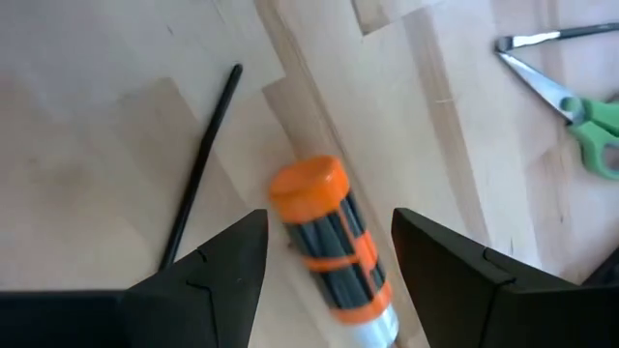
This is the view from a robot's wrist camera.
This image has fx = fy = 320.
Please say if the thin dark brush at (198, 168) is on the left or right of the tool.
left
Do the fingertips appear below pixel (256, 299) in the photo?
no
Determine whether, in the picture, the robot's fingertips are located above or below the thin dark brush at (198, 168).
below
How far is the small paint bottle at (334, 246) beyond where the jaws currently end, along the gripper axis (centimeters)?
1.9 centimeters
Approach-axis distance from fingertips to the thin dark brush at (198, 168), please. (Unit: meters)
0.030 meters
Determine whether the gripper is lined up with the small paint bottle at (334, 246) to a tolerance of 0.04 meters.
yes
